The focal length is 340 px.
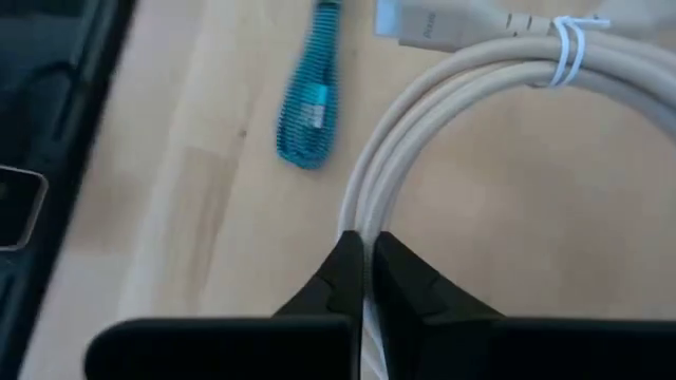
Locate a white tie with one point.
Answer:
[567,44]

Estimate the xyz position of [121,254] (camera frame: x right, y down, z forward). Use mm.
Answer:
(-120, 37, 192)

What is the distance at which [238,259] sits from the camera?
185mm

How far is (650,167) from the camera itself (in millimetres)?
168

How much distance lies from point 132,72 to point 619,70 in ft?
0.761

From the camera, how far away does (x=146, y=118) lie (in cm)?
20.1

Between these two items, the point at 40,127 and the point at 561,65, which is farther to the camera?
the point at 40,127

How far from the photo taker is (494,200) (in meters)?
0.174

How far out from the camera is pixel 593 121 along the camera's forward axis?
0.173 m

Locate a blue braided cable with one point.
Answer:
(310, 100)

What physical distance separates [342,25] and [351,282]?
6.49 inches

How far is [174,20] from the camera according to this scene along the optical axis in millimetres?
207

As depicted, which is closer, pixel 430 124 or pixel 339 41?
pixel 430 124

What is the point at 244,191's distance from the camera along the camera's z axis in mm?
189

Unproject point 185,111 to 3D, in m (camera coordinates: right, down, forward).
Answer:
(-0.087, -0.045, 0.199)

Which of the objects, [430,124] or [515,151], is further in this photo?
[515,151]

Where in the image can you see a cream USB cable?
[464, 73]

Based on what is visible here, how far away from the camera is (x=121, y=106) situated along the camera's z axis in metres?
0.204

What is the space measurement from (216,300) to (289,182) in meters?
0.074

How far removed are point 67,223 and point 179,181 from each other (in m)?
0.072
